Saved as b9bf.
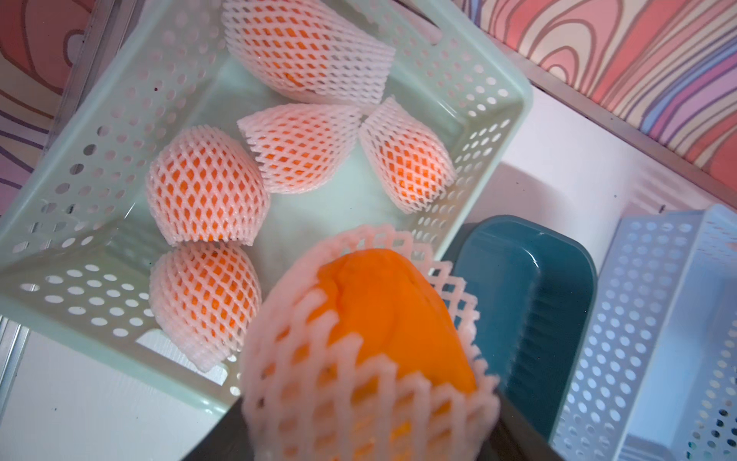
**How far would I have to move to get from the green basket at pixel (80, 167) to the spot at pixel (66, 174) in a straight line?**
1.0 cm.

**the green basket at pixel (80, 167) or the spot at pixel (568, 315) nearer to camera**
The green basket at pixel (80, 167).

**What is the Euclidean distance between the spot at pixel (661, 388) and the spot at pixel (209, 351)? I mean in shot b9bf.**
58.8 cm.

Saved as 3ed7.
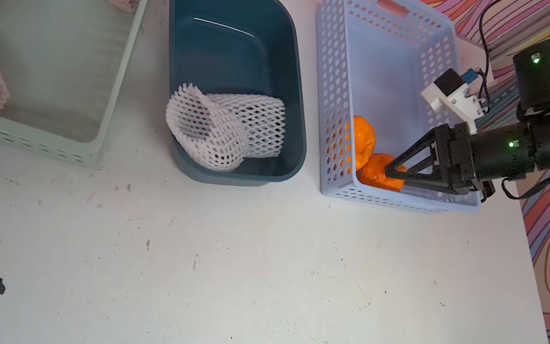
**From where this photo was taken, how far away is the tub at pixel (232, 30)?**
46.5 cm.

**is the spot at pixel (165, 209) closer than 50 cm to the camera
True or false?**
True.

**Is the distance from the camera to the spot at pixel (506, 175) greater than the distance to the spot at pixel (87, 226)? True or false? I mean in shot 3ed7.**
True.

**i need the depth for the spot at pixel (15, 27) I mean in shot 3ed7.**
33.4 cm.

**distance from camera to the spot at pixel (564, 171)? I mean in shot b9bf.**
32.4 cm.

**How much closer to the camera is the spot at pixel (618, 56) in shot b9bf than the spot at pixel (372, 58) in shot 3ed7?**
31.1 cm.

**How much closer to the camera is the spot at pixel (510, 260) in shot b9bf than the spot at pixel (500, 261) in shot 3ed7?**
30.4 cm.

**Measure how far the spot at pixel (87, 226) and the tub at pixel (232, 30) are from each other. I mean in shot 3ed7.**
31.3 cm.

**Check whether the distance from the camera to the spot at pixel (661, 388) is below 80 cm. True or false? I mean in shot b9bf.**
True.

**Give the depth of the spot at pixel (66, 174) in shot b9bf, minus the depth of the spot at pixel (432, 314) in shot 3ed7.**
-33.2 cm.

